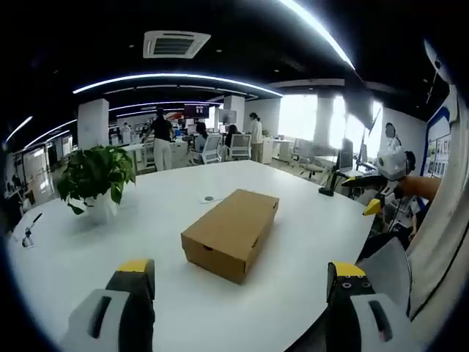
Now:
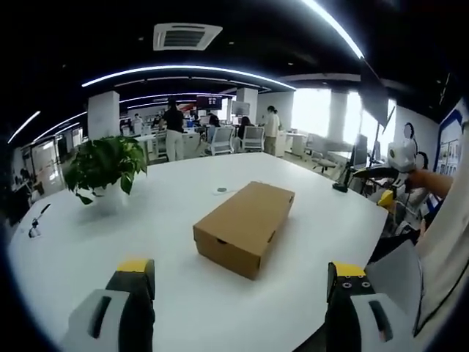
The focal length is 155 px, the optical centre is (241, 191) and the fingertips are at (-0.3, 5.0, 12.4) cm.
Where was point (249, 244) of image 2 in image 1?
[234, 250]
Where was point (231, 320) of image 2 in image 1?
[220, 322]
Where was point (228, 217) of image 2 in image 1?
[213, 224]
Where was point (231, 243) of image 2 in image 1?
[217, 249]
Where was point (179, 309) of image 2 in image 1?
[170, 313]
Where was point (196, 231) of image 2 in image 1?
[183, 239]
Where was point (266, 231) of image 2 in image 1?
[250, 237]
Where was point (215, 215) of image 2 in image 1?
[202, 222]
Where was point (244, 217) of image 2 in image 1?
[229, 224]
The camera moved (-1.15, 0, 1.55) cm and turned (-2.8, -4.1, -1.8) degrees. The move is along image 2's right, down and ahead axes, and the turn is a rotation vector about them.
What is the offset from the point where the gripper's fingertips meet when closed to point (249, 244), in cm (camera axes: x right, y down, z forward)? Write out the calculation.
Match in image 1: (234, 250)
Lens distortion: small
Corrected for the turn = (234, 250) rotated by (2.8, 4.1, 1.8) degrees = (243, 241)
Shift in x = 243 - 249 = -6 px, too small to triangulate
Estimated depth: about 27.5 cm
Right of the camera: about 1.5 cm
Down from the camera: about 9.9 cm
From the fingertips = (right, down, depth) - fingertips = (1.5, 9.9, 27.5) - (-0.3, 5.0, 12.4) = (1.8, 4.9, 15.1) cm
Would the fingertips close on that exact spot? no
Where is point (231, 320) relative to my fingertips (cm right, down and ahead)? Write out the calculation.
Match in image 1: (220, 322)
Lens distortion: too large to triangulate
Estimated depth: about 20.9 cm
Right of the camera: about -1.9 cm
Down from the camera: about 23.4 cm
From the fingertips = (right, down, depth) - fingertips = (-1.9, 23.4, 20.9) - (-0.3, 5.0, 12.4) = (-1.6, 18.4, 8.5) cm
Would the fingertips close on that exact spot? no
